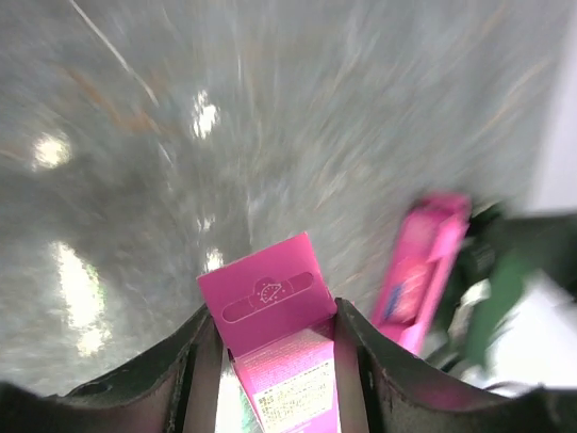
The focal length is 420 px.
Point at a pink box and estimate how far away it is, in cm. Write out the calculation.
Location: (434, 226)
Edges: (393, 257), (448, 278)
Apparent size = √((448 − 393)² + (278 − 257)²) = 59 px
Actual size ≈ 5.2 cm
Distance = focal length × actual size ÷ apparent size = 420 × 5.2 ÷ 59 = 37.0 cm
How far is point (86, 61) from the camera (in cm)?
16.0
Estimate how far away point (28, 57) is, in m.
0.15
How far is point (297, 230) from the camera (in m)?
0.28
